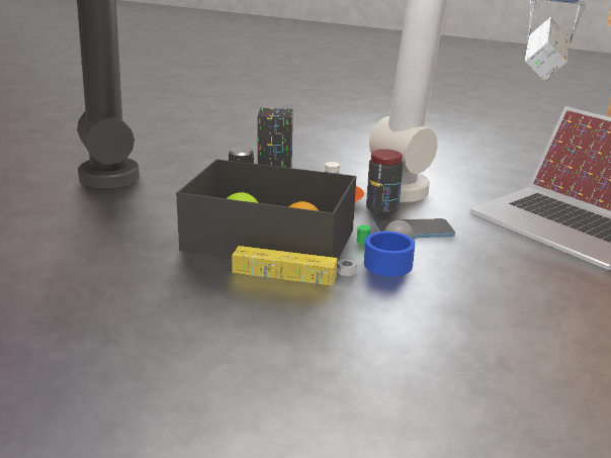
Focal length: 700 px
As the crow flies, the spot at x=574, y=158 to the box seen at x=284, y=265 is 2.6 ft.
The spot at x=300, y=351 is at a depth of 3.5 ft.
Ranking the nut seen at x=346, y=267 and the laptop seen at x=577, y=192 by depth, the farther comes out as the laptop.
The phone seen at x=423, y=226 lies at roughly 4.8 ft from the camera.
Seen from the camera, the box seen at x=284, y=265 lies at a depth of 4.1 ft.
